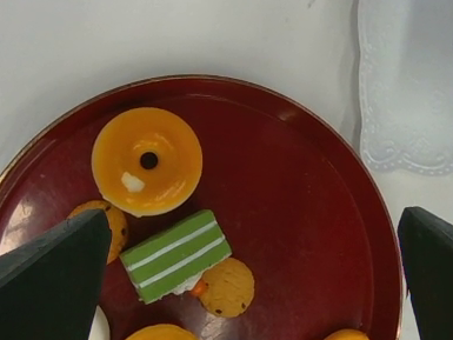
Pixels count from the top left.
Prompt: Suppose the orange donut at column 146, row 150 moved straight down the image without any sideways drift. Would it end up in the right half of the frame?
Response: no

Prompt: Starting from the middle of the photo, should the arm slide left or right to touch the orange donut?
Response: left

